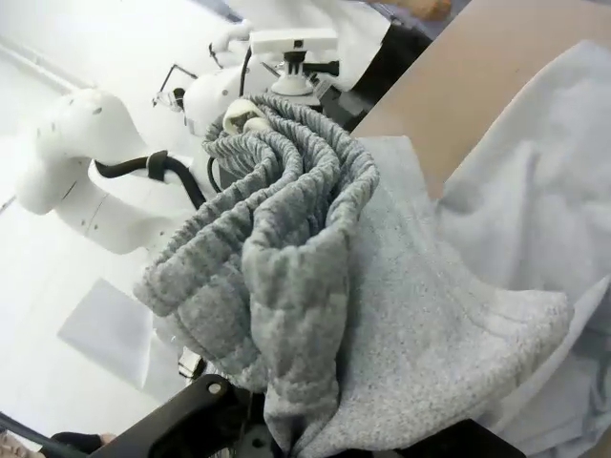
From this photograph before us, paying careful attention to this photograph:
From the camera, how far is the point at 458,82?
466 mm

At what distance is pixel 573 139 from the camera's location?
0.246 metres

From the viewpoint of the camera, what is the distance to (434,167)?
42.9 cm

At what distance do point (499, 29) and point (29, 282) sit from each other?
2.932 metres

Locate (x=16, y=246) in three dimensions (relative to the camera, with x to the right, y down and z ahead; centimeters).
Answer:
(-231.8, 6.2, 208.2)

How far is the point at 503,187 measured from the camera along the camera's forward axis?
0.989 ft

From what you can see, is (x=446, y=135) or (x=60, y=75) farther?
(x=60, y=75)

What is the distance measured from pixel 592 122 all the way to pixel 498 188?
0.400ft

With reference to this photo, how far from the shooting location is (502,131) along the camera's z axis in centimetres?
32.0

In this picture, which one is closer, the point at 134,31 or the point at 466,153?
the point at 466,153

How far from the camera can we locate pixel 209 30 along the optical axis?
11.010 ft

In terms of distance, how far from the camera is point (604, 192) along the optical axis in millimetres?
204

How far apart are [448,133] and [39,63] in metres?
4.754

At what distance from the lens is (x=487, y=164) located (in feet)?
1.086

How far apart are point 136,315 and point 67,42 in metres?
3.953

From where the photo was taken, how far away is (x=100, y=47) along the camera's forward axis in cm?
312.5

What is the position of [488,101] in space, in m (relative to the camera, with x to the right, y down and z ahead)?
(0.238, -0.180, 0.385)

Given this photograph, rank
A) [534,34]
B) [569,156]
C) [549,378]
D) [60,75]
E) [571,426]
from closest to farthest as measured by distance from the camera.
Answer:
[571,426]
[549,378]
[569,156]
[534,34]
[60,75]

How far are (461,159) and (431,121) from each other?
0.422 feet

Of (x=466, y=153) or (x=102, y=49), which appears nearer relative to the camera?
(x=466, y=153)

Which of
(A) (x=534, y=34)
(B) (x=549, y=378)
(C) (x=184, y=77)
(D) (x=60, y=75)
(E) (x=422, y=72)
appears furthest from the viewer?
(D) (x=60, y=75)

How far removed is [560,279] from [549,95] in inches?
7.90

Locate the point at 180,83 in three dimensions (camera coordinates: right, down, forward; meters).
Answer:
(-0.916, -1.138, 2.252)
